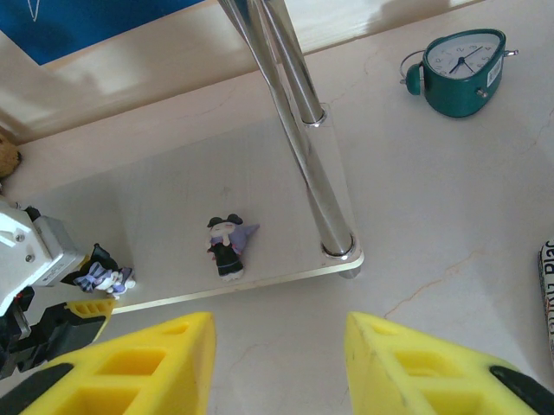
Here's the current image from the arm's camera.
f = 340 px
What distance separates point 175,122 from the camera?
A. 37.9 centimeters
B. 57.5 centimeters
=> B.
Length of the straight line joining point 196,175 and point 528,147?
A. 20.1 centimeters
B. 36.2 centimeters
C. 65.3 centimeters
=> B.
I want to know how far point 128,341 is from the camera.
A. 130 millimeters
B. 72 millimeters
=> B.
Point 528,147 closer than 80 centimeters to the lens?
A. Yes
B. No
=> A.
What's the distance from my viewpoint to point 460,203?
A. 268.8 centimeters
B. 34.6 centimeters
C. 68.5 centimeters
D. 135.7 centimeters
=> B.
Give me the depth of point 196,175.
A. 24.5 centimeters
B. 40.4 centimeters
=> B.
